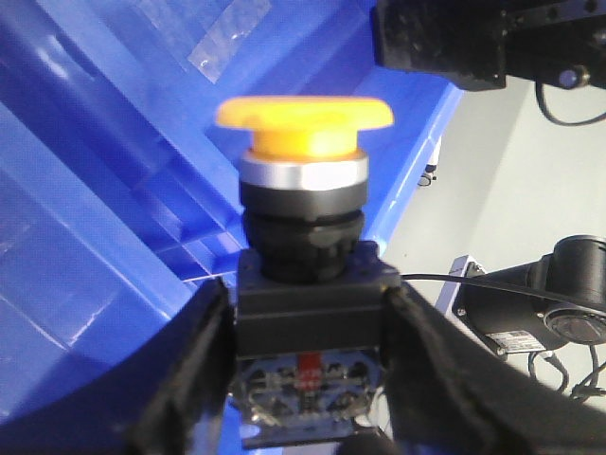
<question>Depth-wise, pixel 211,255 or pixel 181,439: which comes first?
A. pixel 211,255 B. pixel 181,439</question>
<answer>B. pixel 181,439</answer>
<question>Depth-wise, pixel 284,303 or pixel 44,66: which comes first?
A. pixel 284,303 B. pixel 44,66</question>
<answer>A. pixel 284,303</answer>
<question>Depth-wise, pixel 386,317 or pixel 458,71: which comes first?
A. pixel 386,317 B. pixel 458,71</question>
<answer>A. pixel 386,317</answer>
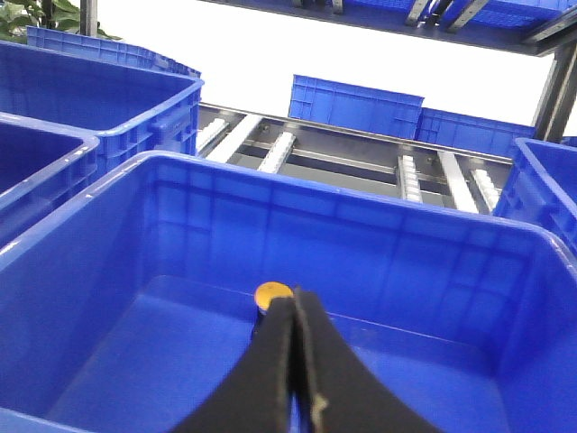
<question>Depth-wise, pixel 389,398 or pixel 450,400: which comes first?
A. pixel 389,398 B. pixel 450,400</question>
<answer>A. pixel 389,398</answer>
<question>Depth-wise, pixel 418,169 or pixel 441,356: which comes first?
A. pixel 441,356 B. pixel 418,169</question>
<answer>A. pixel 441,356</answer>
